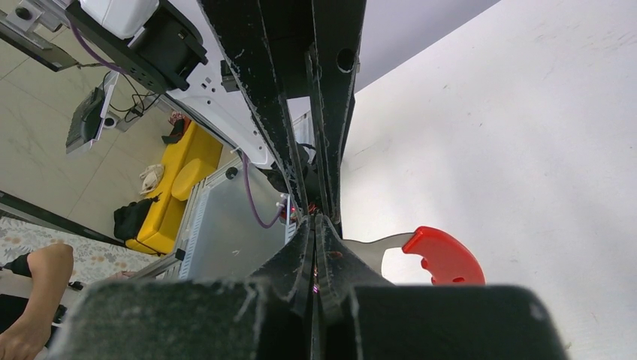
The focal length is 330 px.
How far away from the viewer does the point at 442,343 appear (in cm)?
2.9

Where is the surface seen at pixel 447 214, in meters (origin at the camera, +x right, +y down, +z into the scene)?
(0.183, 0.045, 0.461)

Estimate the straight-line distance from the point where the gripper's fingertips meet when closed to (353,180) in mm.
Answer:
483

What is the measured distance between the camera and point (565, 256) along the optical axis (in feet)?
1.133

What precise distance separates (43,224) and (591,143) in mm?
2827

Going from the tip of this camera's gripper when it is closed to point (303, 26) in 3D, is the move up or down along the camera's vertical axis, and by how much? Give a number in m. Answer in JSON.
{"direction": "up", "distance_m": 0.078}

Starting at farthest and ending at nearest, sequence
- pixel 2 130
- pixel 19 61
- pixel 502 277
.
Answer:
pixel 19 61 → pixel 2 130 → pixel 502 277

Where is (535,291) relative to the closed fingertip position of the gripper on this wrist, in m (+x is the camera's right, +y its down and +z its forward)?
(0.234, 0.099, 0.195)

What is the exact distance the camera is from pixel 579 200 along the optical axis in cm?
36.6

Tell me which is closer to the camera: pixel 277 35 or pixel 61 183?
pixel 277 35

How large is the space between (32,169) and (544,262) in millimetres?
2936

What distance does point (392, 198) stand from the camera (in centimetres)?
54.1

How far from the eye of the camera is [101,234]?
7.886 feet

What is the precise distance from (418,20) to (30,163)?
271.8 centimetres

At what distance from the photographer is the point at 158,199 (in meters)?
2.572

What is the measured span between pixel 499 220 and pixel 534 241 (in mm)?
48

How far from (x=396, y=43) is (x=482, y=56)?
0.212m

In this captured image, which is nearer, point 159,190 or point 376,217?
point 376,217

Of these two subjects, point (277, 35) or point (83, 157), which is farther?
point (83, 157)

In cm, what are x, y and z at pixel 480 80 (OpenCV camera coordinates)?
(28.2, -17.8, 56.2)

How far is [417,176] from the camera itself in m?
0.535

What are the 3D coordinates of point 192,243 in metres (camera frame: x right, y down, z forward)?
(-0.350, 0.169, 0.897)

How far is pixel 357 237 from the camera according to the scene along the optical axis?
1.781ft

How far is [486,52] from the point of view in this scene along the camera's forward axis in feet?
1.937

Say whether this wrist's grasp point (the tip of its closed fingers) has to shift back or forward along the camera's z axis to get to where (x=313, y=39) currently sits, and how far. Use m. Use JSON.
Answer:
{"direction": "back", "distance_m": 0.023}

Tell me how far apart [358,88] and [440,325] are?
2.770ft

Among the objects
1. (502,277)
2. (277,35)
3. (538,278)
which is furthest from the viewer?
(502,277)
